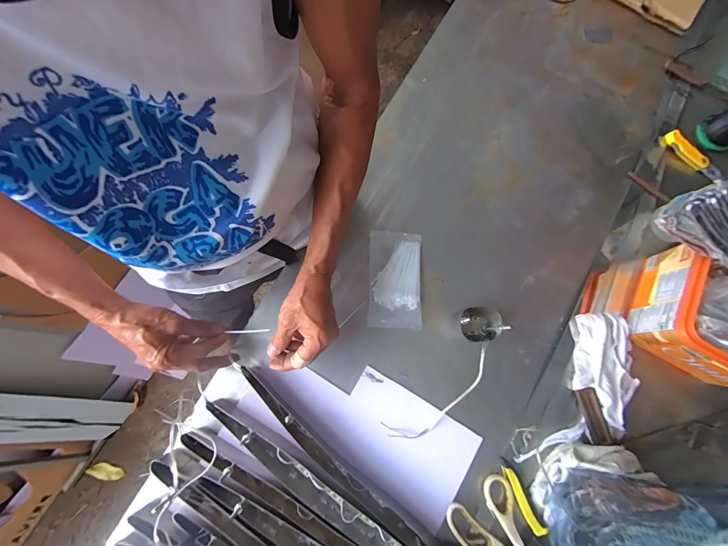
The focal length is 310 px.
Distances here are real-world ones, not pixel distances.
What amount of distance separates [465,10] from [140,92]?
771 mm

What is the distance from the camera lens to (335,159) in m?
0.385

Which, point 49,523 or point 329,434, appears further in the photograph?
point 49,523

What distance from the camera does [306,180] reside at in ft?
1.292

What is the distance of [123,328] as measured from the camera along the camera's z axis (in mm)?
362

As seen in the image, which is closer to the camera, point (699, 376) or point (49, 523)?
point (699, 376)

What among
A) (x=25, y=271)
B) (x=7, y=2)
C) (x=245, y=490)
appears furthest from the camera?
(x=245, y=490)

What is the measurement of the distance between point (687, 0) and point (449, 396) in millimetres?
1055

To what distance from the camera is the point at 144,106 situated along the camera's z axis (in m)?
0.233

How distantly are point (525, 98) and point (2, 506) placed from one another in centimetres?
191.0

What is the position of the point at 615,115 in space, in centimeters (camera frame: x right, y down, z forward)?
(51.0, -31.8, 63.6)

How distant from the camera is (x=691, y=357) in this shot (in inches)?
17.41

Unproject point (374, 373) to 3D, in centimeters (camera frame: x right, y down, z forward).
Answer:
(1.6, 15.5, 48.5)

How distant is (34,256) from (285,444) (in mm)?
364

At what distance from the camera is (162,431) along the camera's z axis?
1.156 meters

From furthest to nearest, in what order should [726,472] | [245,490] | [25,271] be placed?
[726,472]
[245,490]
[25,271]

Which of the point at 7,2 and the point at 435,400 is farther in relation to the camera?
the point at 435,400

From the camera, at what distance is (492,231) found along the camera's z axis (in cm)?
56.1

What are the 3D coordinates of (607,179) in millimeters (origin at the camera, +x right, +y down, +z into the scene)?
(463, -178, 597)

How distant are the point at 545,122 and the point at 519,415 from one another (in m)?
0.561

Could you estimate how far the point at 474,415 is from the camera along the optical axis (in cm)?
48.6

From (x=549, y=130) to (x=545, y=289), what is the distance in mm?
332

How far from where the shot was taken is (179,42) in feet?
0.635
